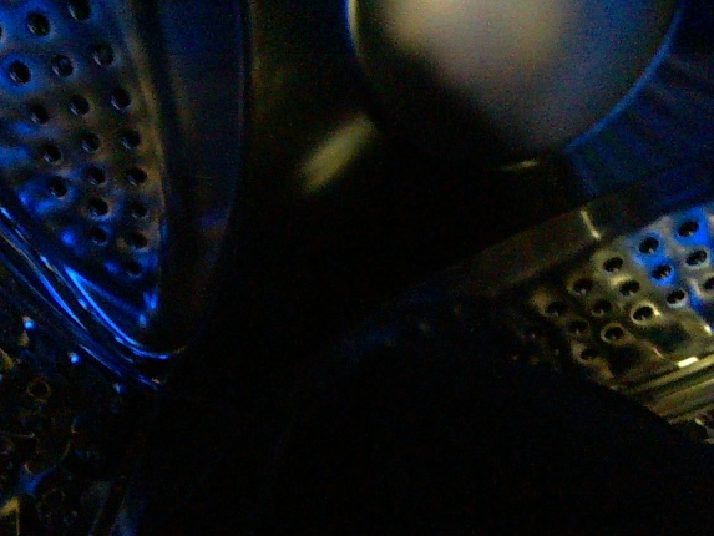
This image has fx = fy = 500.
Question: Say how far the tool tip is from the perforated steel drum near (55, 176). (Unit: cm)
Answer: 19.8

